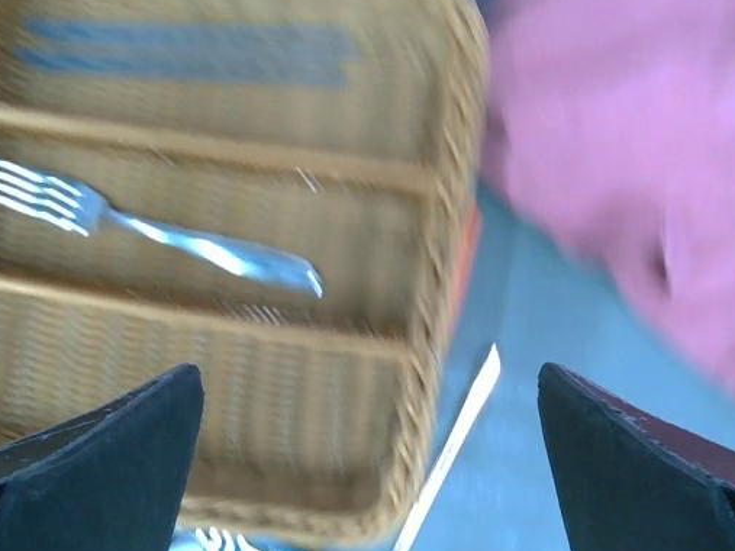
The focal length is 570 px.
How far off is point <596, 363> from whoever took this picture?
about 34.6cm
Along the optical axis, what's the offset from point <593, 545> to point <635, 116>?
about 22.2cm
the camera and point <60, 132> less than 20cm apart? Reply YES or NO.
NO
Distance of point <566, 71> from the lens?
about 32.2cm
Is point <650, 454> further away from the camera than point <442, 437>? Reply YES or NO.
NO
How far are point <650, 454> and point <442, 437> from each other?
about 26.6cm
